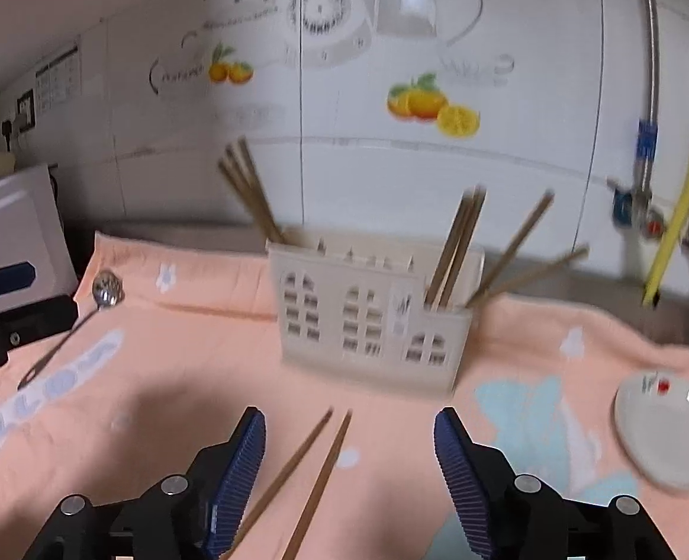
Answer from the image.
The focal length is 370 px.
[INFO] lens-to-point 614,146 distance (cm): 29.6
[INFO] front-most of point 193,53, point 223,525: point 223,525
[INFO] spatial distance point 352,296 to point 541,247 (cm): 23.5
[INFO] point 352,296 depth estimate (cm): 31.4
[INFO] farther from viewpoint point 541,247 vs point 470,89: point 541,247
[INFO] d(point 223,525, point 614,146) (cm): 44.5
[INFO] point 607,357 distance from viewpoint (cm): 35.3
